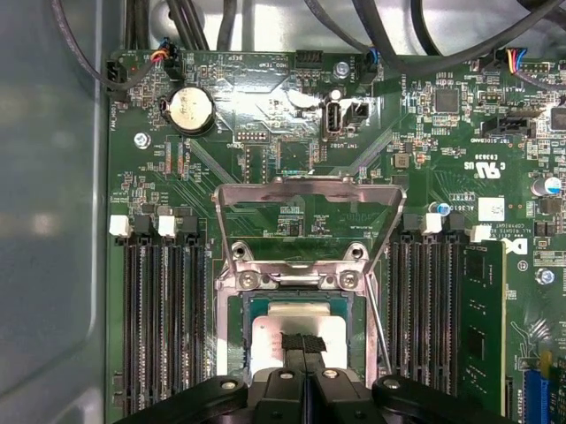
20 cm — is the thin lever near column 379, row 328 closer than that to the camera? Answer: yep
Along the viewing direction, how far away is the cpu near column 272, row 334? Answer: approx. 15.9 cm
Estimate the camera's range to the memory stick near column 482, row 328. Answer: approx. 14.8 cm
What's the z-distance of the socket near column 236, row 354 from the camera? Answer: approx. 16.5 cm
